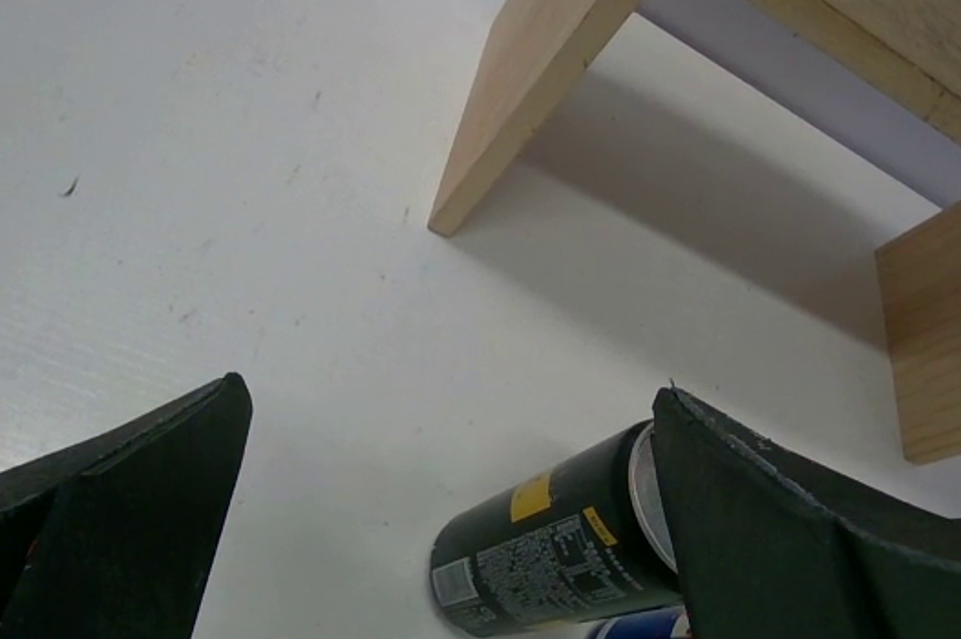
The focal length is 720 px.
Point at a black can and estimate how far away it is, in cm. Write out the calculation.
Position in the image: (570, 548)
Endpoints: (536, 478), (561, 623)
Size in pixels = √((561 − 536)² + (623 − 478)²) = 147 px
Physical size ≈ 5.1 cm
Depth = focal length × physical size / size in pixels = 720 × 5.1 / 147 = 25.0 cm
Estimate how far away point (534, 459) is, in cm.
37.3
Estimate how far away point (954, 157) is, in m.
0.664
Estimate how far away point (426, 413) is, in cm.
35.6
